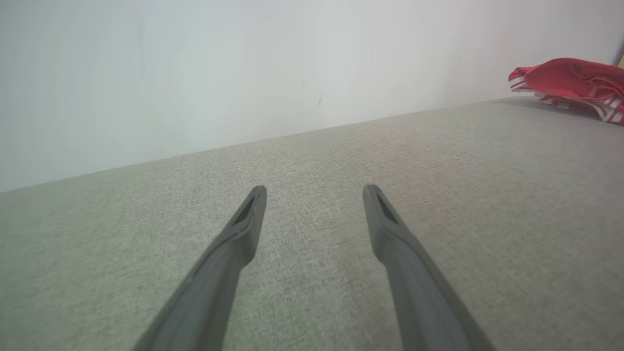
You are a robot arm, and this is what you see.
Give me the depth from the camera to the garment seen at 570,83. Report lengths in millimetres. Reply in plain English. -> The distance between the lens and the garment seen at 570,83 is 324 mm.
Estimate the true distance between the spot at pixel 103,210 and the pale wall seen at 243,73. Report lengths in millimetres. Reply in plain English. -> The spot at pixel 103,210 and the pale wall seen at 243,73 are 313 mm apart.
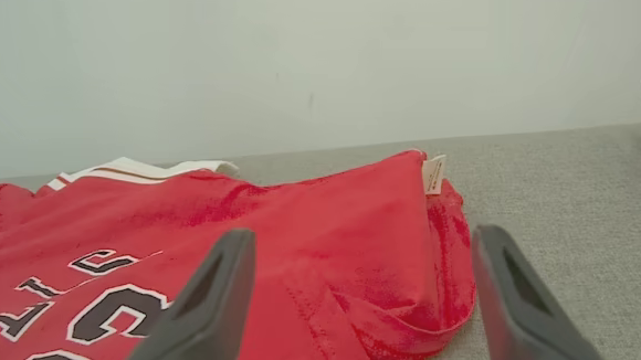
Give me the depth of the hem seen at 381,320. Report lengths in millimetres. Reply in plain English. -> The distance between the lens and the hem seen at 381,320 is 226 mm.
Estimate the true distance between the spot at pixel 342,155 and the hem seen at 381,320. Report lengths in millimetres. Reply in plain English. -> The spot at pixel 342,155 and the hem seen at 381,320 are 256 mm apart.
